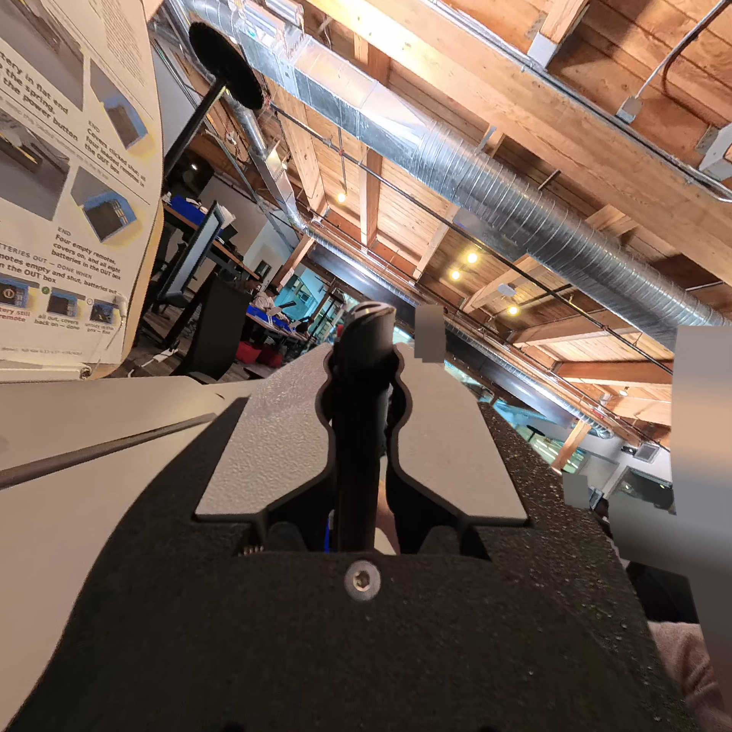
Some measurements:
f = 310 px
- distance from camera to the instruction board at [71, 178] (m)?
- That's 0.26 m.
- Which would the camera see as farther away: the black remote at [362, 396] or the black lamp at [222, 67]?
- The black lamp is farther.
- Camera-to-spot at pixel [406, 96] range (m)?
- It's roughly 3.03 m from the lens.
- How much distance lies between the black remote at [362, 396] and the instruction board at [71, 178], point to point (m)?
- They're about 0.34 m apart.
